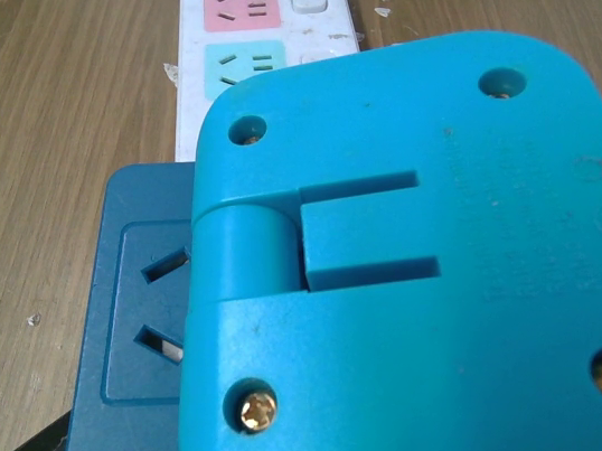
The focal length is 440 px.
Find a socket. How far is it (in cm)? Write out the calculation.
Location: (228, 10)
Edge pixels: (204, 11), (279, 11)
Span in pixels = 279 - 204 = 75 px
True span ≈ 3.3 cm
Depth = focal length × true span / span in pixels = 440 × 3.3 / 75 = 19.4 cm
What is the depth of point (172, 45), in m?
0.233
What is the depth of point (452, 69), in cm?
6.0
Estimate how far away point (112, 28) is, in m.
0.241
